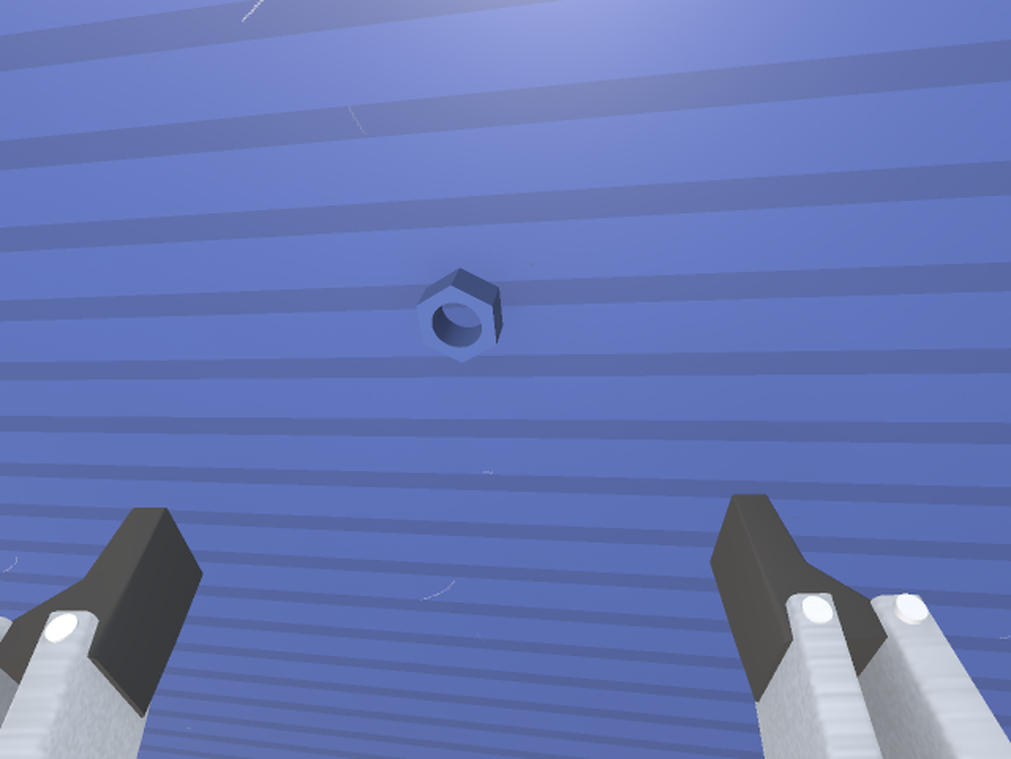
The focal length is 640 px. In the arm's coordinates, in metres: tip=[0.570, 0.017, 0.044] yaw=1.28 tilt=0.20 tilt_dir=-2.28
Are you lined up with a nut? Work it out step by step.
Nut: at (452, 332)
Going straight down, the gripper lands at: (486, 426)
Offset right in the image ≈ -0.006 m
Offset up in the image ≈ 0.030 m
Image right, in the arm's axes = (cos(yaw), sin(yaw)) = (cos(1.28), sin(1.28)) = (0.287, 0.958)
Image up, in the arm's axes = (-sin(yaw), cos(yaw)) = (-0.958, 0.287)
Move = offset right · image right + offset up · image up = -0.006 · (0.287, 0.958) + 0.030 · (-0.958, 0.287) = (-0.030, 0.003) m
New position = tip + move = (0.570, 0.017) + (-0.030, 0.003) = (0.540, 0.020) m
Length of the move = √((-0.030)² + 0.003²) = 0.030 m
Lined up (within 0.02 m)? 0.030 ≥ 0.02, so no
